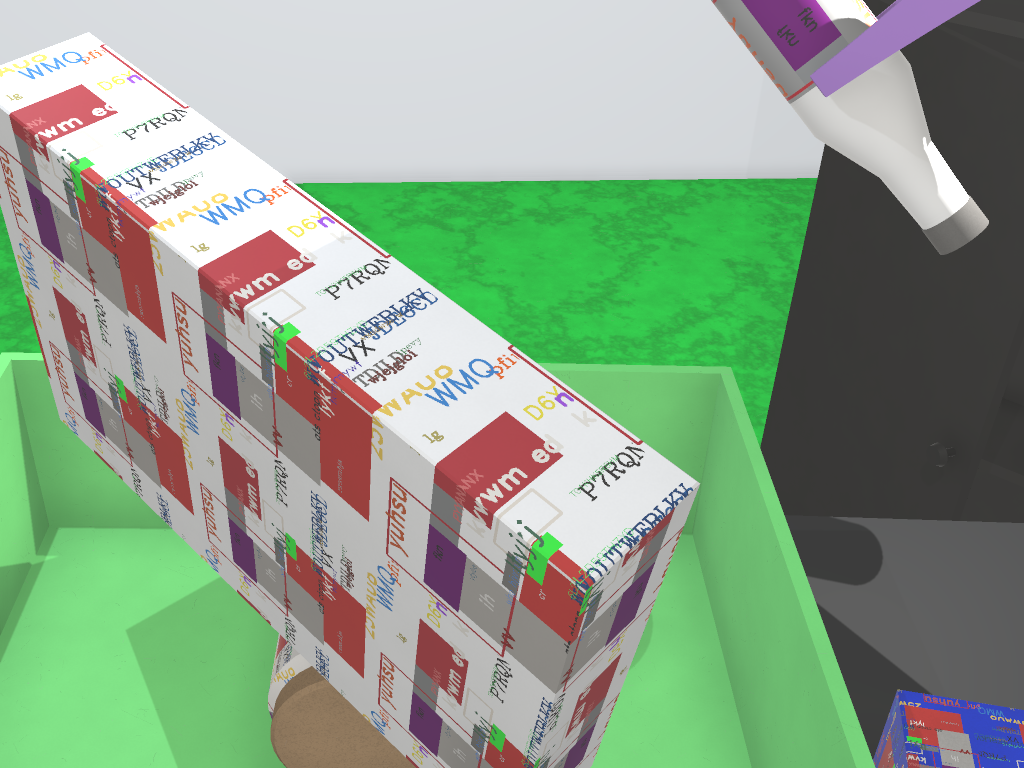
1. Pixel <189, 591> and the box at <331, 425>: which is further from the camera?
Pixel <189, 591>
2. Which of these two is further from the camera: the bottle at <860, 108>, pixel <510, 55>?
Pixel <510, 55>
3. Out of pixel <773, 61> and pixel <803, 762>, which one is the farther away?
Pixel <773, 61>
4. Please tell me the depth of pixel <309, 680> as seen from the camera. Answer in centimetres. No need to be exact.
49 cm
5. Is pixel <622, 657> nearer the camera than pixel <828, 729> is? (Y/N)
Y
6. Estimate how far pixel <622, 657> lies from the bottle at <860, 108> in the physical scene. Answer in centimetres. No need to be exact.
34 cm
